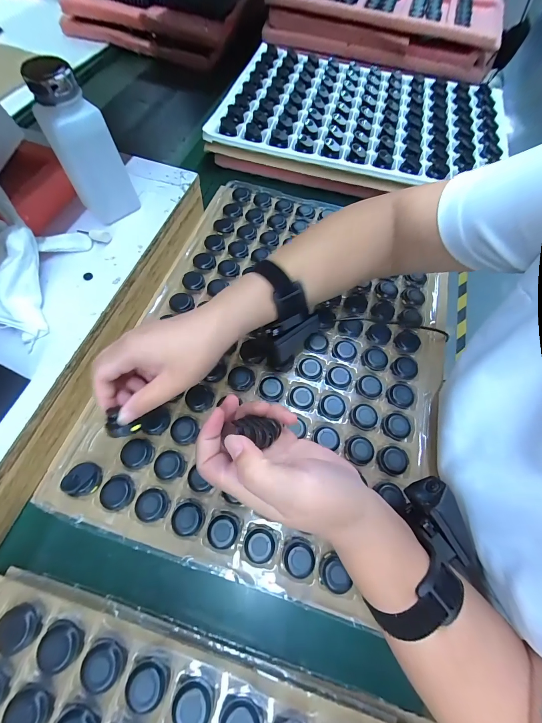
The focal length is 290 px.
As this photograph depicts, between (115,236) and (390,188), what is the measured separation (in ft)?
1.372

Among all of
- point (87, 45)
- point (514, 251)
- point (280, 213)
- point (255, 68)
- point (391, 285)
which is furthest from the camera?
point (87, 45)

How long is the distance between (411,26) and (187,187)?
60.2cm

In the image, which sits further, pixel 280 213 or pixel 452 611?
pixel 280 213

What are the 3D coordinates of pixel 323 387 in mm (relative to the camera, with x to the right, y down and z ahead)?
(61, 31, 336)

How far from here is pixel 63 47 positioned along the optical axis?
0.707 metres

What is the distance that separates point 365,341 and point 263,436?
212 mm

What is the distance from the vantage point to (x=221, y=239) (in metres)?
0.422

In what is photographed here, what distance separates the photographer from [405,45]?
23.03 inches

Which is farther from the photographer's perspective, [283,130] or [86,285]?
[283,130]

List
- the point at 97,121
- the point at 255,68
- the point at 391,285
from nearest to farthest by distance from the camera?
the point at 97,121 < the point at 391,285 < the point at 255,68

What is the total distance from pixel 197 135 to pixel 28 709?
0.747m

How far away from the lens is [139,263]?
1.117ft

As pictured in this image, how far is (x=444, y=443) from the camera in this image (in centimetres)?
29.2

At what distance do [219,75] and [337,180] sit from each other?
53.2 centimetres

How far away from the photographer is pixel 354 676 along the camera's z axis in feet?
0.795

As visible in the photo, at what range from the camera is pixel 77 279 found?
32.0cm

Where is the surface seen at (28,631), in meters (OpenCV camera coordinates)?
(-0.186, 0.207, 0.221)

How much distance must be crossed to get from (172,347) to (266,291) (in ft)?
0.320

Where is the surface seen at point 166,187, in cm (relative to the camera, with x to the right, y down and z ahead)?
(-14.2, -23.7, 39.2)

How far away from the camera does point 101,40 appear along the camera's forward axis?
680 mm

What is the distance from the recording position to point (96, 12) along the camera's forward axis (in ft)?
2.126

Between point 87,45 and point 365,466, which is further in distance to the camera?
point 87,45
